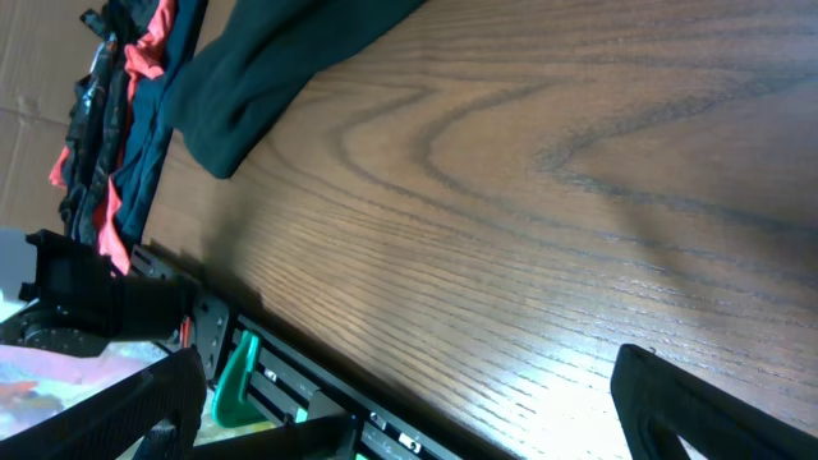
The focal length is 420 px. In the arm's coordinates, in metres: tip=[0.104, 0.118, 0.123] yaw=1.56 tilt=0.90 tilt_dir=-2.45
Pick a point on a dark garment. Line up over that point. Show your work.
Dark garment: at (288, 37)
Where the gripper would land: (587, 348)
Offset right in the picture ≈ -0.229 m
Offset up in the picture ≈ 0.261 m
Picture right, in the arm's axes = (cos(yaw), sin(yaw)) = (cos(1.56), sin(1.56)) = (0.011, 1.000)
Picture up, in the arm's axes = (-sin(yaw), cos(yaw)) = (-1.000, 0.011)
Move = offset right · picture right + offset up · picture up = -0.229 · (0.011, 1.000) + 0.261 · (-1.000, 0.011) = (-0.264, -0.226) m
Target = tip + move = (0.104, 0.118) + (-0.264, -0.226) = (-0.160, -0.108) m
Distance to move = √((-0.264)² + (-0.226)²) = 0.348 m
Lined up already (within 0.02 m)? 0.348 ≥ 0.02, so no
